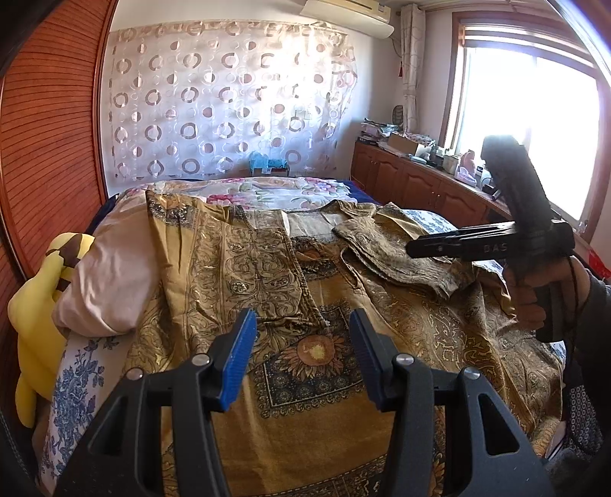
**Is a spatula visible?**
No

